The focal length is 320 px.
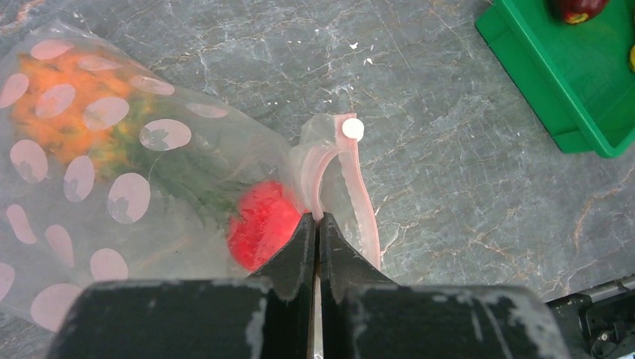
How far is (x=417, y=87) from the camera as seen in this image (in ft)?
1.28

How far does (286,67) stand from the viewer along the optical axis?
35.4 cm

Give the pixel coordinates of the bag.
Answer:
[150,149]

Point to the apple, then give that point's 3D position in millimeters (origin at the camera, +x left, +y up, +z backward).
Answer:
(262, 224), at (51, -37, -275)

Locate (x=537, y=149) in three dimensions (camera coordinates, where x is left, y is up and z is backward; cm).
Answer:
(-28.5, 4.2, -42.7)

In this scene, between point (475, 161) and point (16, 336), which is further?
point (475, 161)

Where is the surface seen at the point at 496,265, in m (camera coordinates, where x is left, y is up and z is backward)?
(-0.211, -0.104, -0.392)

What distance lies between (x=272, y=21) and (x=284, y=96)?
0.282ft

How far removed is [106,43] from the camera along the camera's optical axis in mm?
310

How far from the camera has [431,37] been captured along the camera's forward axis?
405 millimetres

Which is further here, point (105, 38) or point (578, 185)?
point (578, 185)

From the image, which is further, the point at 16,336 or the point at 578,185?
the point at 578,185

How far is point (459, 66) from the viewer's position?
1.346 ft

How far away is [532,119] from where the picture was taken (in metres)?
0.43

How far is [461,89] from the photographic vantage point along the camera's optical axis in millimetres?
408

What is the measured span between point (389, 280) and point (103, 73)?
31.0 centimetres

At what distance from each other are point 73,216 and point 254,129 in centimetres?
16.8

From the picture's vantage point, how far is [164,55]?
0.32 metres

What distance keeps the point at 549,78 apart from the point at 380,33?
0.20 meters
